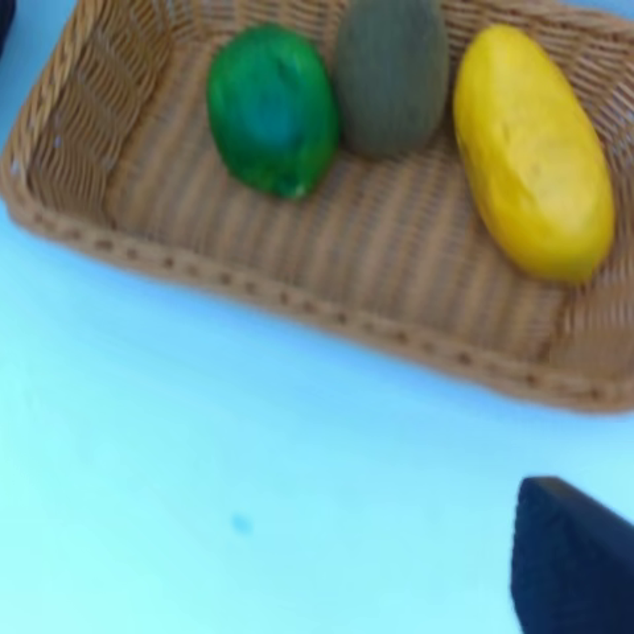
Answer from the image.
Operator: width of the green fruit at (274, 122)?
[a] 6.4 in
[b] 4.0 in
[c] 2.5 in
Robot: c
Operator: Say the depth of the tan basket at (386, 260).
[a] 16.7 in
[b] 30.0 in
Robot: a
